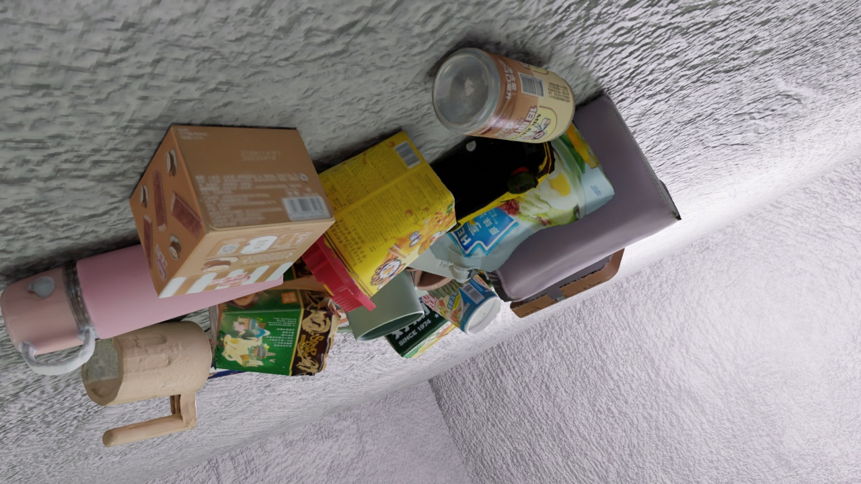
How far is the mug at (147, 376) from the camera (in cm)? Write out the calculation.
Opposite edges: (82, 381), (211, 352)
True span ≈ 14.4 cm
Span in the image = √((211 - 82)² + (381 - 352)²) = 132 px
Focal length ≈ 620 px
Depth = focal length · true span / span in the image = 620 · 14.4 / 132 = 67.6 cm
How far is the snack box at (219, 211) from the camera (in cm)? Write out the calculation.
Opposite edges: (130, 210), (332, 210)
True span ≈ 13.8 cm
Span in the image = 332 - 130 = 202 px
Depth = focal length · true span / span in the image = 620 · 13.8 / 202 = 42.4 cm
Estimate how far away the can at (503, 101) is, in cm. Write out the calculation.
Opposite edges: (434, 79), (572, 120)
True span ≈ 10.8 cm
Span in the image = √((572 - 434)² + (120 - 79)²) = 144 px
Depth = focal length · true span / span in the image = 620 · 10.8 / 144 = 46.5 cm
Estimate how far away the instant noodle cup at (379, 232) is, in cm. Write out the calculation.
Opposite edges: (308, 268), (435, 172)
True span ≈ 13.3 cm
Span in the image = √((435 - 308)² + (268 - 172)²) = 159 px
Depth = focal length · true span / span in the image = 620 · 13.3 / 159 = 51.9 cm
